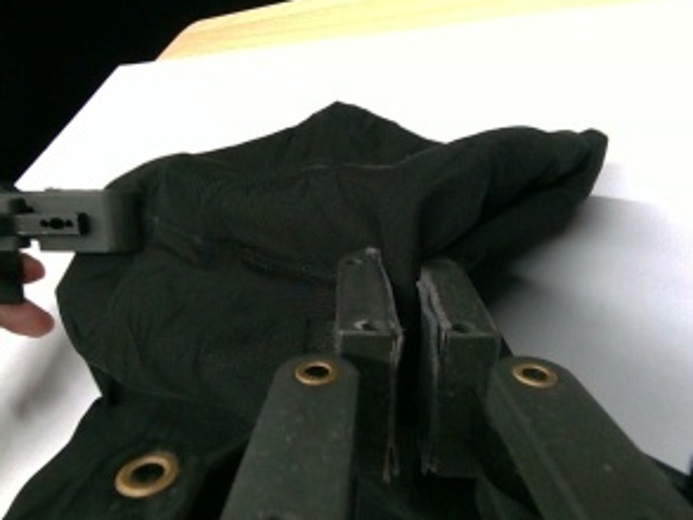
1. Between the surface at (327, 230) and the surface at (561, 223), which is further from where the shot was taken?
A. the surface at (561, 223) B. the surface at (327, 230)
A
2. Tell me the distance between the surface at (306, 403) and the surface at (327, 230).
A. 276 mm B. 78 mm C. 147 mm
B
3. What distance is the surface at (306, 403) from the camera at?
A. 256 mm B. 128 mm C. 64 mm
C
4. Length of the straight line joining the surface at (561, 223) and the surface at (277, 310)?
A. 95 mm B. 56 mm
A
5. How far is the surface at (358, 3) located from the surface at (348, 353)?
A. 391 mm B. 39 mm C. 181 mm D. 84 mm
A
